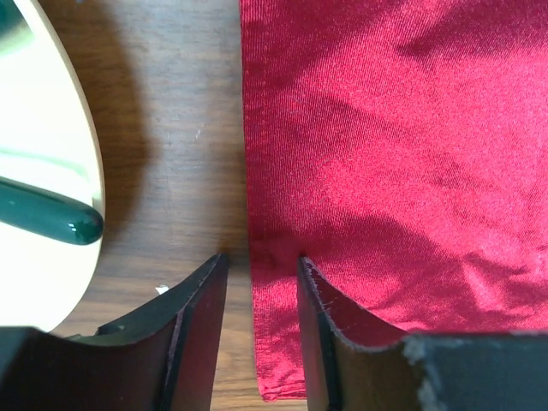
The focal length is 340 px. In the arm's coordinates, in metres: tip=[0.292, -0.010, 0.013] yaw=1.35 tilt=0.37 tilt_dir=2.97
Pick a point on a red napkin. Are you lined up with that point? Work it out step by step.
Red napkin: at (395, 113)
Where the gripper would land: (261, 259)
Error right in the image ≈ 0.050 m
Error up in the image ≈ 0.066 m
Image right, in the arm's axes = (cos(yaw), sin(yaw)) = (cos(1.35), sin(1.35)) = (0.219, 0.976)
Image up, in the arm's axes = (-sin(yaw), cos(yaw)) = (-0.976, 0.219)
Move = error right × image right + error up × image up = 0.050 × (0.219, 0.976) + 0.066 × (-0.976, 0.219) = (-0.053, 0.063) m
Target = tip + move = (0.292, -0.010) + (-0.053, 0.063) = (0.239, 0.053) m
Distance to move = √((-0.053)² + 0.063²) = 0.082 m
Lined up (within 0.02 m)? 0.082 ≥ 0.02, so no
